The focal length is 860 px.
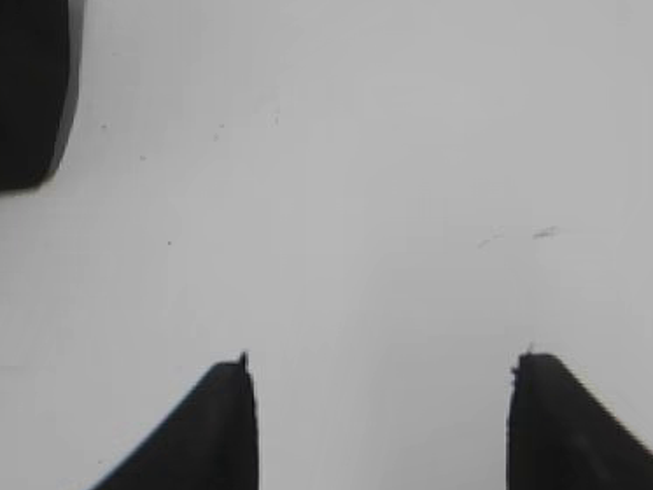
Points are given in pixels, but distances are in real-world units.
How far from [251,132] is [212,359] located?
0.124m

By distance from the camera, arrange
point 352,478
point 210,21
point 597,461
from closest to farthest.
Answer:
point 597,461 → point 352,478 → point 210,21

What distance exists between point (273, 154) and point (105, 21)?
13.6 centimetres

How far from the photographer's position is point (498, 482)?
330mm

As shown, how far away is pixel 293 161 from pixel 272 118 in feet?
0.099

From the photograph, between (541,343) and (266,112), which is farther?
(266,112)

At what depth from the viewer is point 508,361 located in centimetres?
35.7

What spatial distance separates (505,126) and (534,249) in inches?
2.90

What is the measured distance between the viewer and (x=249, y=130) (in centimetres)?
43.5

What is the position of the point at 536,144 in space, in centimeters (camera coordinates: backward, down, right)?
(-42.0, -5.0, 10.4)

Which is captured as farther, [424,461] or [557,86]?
[557,86]

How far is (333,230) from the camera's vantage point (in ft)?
1.309

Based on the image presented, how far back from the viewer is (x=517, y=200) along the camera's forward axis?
402 mm

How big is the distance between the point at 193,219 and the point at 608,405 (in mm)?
204

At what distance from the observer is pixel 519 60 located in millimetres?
451

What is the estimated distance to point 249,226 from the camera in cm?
40.4

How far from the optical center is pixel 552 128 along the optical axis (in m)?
0.425

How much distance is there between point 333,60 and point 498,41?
90 millimetres

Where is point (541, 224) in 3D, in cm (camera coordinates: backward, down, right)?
(-39.4, -0.9, 10.0)

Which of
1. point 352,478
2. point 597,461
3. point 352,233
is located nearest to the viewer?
point 597,461

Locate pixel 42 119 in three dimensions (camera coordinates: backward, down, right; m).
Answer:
(-0.425, -0.060, -0.134)

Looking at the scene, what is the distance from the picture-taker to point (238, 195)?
41.4 cm
